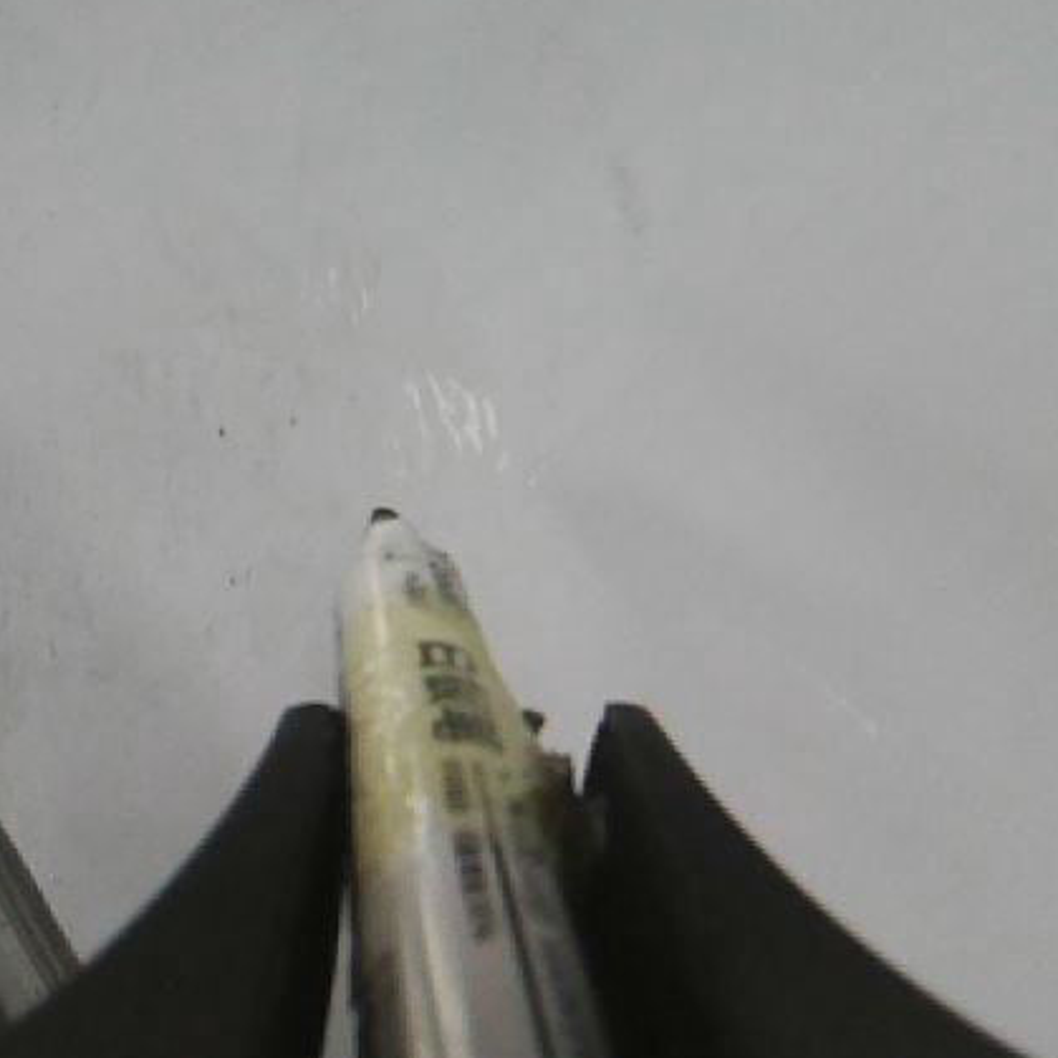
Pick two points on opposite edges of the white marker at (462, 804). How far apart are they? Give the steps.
Physical size ≈ 1.6 cm
Opposite edges: (351, 812), (560, 798)
Size in pixels = √((560 − 351)² + (812 − 798)²) = 209 px
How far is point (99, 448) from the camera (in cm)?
28.4
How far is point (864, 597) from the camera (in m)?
0.202
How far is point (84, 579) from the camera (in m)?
0.278
